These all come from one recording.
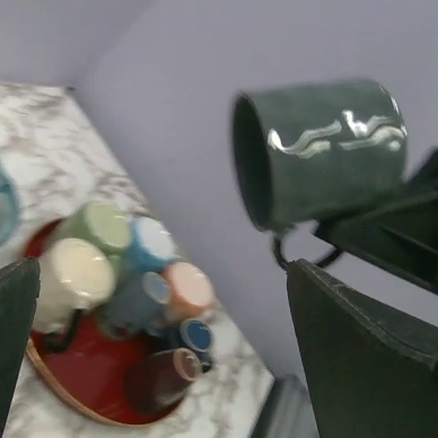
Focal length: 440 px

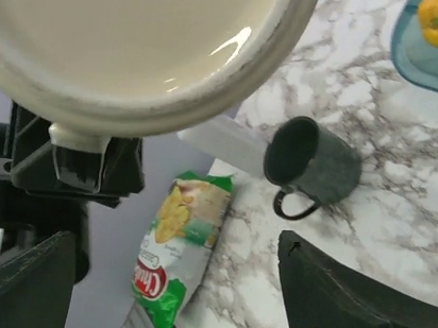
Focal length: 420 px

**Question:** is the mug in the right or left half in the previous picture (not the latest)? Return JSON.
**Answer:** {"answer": "right"}

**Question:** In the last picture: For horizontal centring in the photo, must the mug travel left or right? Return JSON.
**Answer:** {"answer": "left"}

